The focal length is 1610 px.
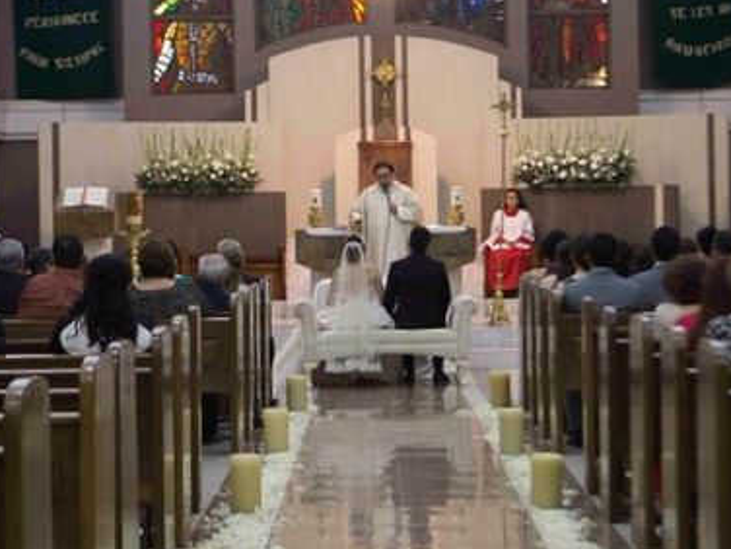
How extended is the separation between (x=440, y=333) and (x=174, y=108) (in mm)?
10505

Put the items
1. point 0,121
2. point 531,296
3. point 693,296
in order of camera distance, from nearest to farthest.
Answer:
point 693,296 < point 531,296 < point 0,121

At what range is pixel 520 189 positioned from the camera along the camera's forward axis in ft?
60.1

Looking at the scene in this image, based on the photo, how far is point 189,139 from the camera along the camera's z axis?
63.1 ft

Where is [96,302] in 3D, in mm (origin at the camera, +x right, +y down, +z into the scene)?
(-1001, 105, 6012)

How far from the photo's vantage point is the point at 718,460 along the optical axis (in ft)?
14.6

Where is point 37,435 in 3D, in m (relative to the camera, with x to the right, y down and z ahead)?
(-0.75, 0.37, 3.73)

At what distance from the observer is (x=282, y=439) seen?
8577 millimetres

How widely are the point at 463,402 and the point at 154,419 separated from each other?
4970 millimetres

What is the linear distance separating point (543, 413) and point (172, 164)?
9962mm

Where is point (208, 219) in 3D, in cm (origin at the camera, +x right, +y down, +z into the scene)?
(-177, -63, 1824)

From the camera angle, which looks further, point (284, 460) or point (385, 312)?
point (385, 312)

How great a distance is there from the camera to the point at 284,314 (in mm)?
16253

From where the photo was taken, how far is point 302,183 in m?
20.5

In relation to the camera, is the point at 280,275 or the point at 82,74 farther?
the point at 82,74

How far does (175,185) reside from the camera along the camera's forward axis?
18.3 m

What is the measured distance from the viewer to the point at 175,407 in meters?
6.40

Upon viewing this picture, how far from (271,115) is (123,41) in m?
2.39

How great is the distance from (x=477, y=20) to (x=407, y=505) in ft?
48.6

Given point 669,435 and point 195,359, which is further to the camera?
point 195,359

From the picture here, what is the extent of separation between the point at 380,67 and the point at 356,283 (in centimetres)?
913

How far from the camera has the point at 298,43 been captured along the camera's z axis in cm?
2088

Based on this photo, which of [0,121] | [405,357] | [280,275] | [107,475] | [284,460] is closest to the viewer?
[107,475]
